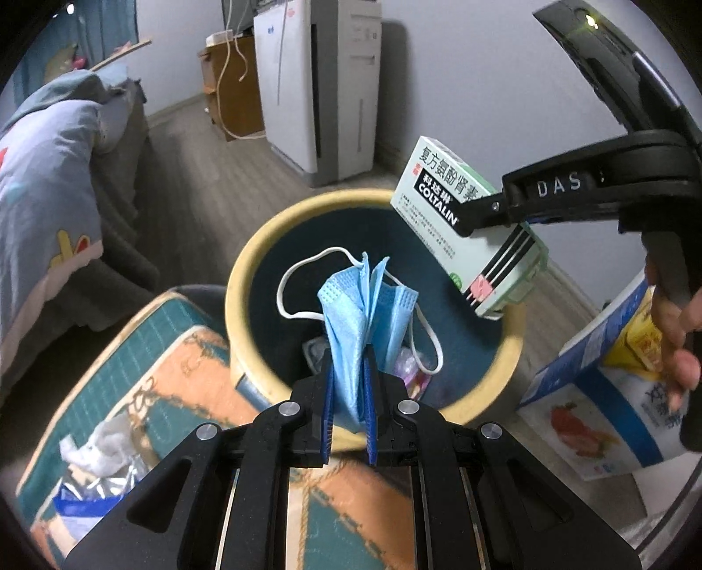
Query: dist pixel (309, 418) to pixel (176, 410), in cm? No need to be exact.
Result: The actual distance between pixel (309, 418) and pixel (176, 410) is close to 18 centimeters.
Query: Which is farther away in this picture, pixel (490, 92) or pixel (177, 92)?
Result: Between pixel (490, 92) and pixel (177, 92), the greater distance from the camera belongs to pixel (177, 92).
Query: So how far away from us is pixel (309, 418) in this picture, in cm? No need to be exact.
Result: Pixel (309, 418) has a depth from the camera of 7 centimeters.
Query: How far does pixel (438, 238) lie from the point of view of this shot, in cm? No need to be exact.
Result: The camera sees pixel (438, 238) at a depth of 19 centimeters.
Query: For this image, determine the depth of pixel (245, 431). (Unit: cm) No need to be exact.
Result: From the look of it, pixel (245, 431) is 7 centimeters from the camera.
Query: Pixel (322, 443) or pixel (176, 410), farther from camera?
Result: Comparing pixel (322, 443) with pixel (176, 410), the object at greater depth is pixel (176, 410).
